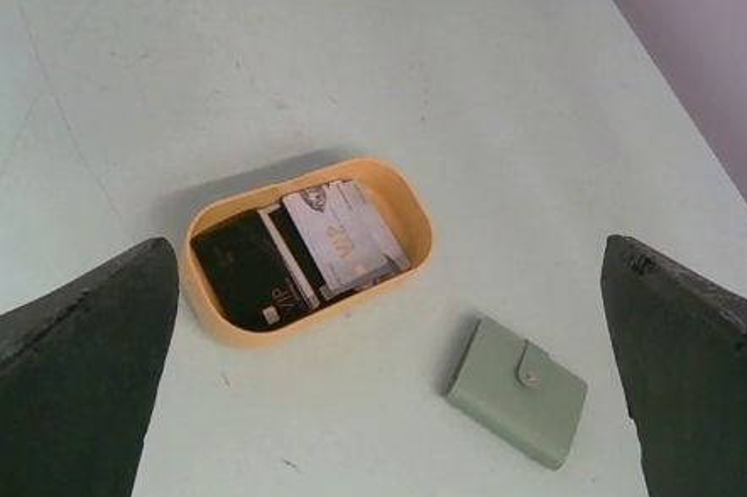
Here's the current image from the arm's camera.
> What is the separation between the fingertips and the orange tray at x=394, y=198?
about 0.444 metres
